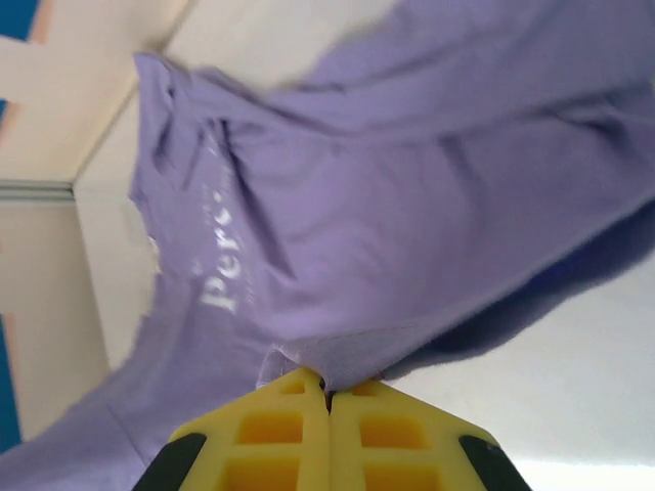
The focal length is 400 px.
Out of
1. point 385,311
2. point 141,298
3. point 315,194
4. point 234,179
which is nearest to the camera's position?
point 385,311

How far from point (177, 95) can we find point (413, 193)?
0.358 m

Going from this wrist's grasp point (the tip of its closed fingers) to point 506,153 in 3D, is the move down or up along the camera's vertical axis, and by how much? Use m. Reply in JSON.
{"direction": "up", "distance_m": 0.093}

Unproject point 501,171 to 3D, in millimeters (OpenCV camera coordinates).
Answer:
(115, -48, 261)

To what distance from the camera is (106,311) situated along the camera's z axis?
720 millimetres

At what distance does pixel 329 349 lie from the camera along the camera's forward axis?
9.4 cm

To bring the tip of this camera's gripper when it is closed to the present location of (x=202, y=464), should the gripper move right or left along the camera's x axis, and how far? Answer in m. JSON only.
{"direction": "left", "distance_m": 0.018}

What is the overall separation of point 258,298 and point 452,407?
21.9cm

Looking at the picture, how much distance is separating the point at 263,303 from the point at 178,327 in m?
0.151

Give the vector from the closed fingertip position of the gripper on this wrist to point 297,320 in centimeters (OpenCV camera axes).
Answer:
(-2.9, 3.9, 29.4)

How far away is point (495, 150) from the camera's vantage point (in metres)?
0.262

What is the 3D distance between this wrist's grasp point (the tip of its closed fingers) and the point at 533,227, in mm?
205

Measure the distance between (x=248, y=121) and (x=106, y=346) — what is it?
0.546 m

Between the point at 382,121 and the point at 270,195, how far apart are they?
0.470 feet

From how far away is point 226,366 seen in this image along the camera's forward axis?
45.2 centimetres

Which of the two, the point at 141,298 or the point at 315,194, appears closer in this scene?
the point at 315,194

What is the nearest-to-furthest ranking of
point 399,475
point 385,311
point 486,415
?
point 399,475 → point 486,415 → point 385,311

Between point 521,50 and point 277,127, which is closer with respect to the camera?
point 521,50

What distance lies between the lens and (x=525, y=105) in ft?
0.807

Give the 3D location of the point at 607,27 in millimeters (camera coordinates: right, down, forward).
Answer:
(154, -119, 217)

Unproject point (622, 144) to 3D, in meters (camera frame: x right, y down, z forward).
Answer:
(0.160, -0.054, 0.215)

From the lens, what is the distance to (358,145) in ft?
1.087

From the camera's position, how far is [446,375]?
29.4 centimetres

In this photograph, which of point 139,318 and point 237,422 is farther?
point 139,318

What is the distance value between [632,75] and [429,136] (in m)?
0.119

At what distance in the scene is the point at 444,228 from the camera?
0.287 metres

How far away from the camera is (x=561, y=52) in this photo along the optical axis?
23.2 cm
